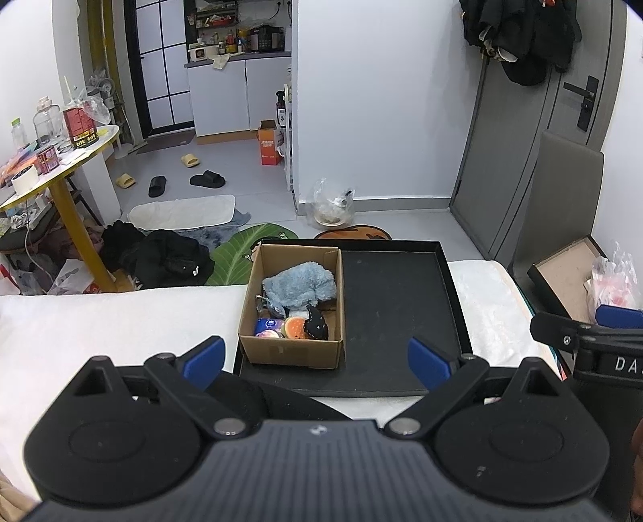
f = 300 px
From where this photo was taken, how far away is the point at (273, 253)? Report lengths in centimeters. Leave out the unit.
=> 55.8
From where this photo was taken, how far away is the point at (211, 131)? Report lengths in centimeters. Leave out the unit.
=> 229.2
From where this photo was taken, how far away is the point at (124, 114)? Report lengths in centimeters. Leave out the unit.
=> 226.9
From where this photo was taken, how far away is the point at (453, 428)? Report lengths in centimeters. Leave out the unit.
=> 5.5
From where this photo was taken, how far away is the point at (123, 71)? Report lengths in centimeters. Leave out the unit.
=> 199.4
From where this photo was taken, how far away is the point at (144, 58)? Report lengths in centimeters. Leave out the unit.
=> 200.9
